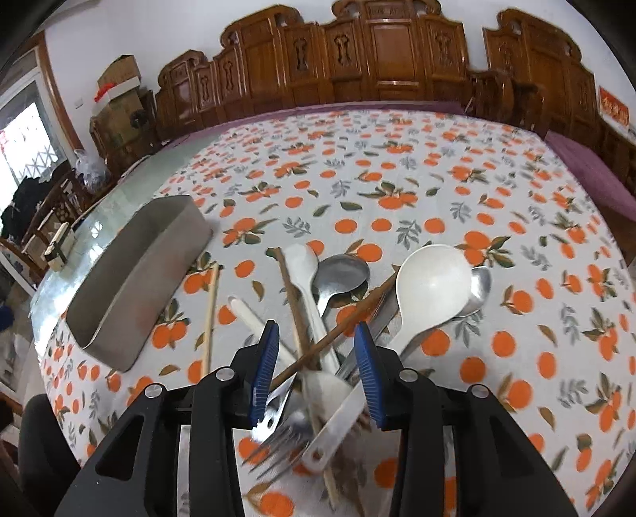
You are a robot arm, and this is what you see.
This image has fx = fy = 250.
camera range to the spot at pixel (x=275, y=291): 20.2cm
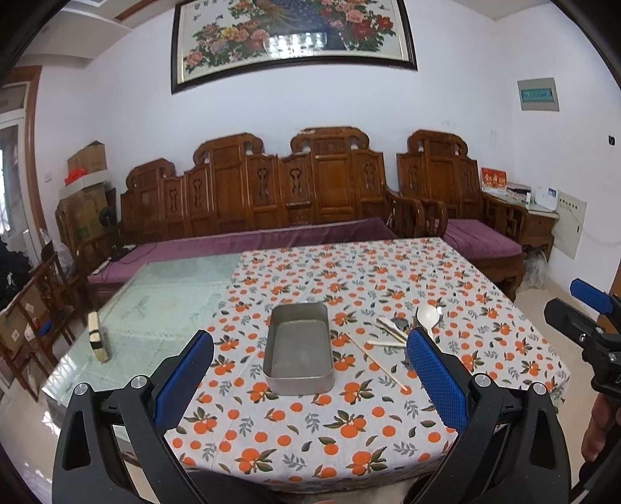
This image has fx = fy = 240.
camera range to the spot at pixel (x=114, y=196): 152.9cm
